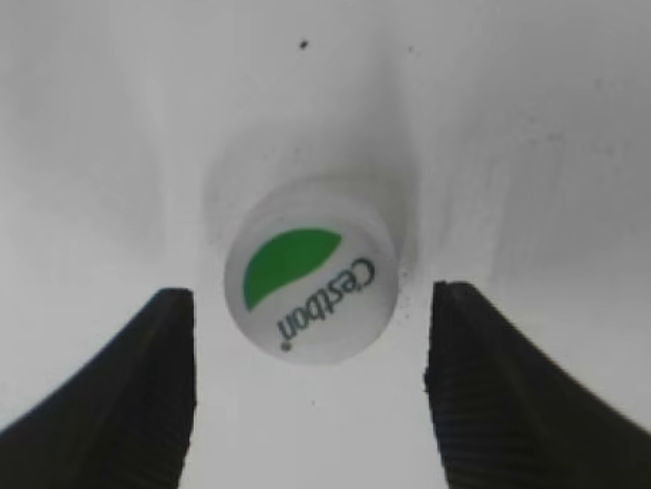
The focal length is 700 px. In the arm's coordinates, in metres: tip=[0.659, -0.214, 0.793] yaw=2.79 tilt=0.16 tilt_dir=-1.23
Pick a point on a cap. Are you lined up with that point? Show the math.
Cap: at (311, 281)
Spot straight below the gripper: (321, 295)
Error right in the picture ≈ 0.000 m
Error up in the picture ≈ 0.012 m
Picture right, in the arm's axes = (cos(yaw), sin(yaw)) = (cos(2.79), sin(2.79)) = (-0.939, 0.344)
Picture up, in the arm's axes = (-sin(yaw), cos(yaw)) = (-0.344, -0.939)
Move = error right × picture right + error up × picture up = 0.000 × (-0.939, 0.344) + 0.012 × (-0.344, -0.939) = (-0.004, -0.011) m
Goal = tip + move = (0.659, -0.214) + (-0.004, -0.011) = (0.655, -0.225) m
Length of the move = √((-0.004)² + (-0.011)²) = 0.012 m
Lined up (within 0.02 m)? 0.012 < 0.02, so yes
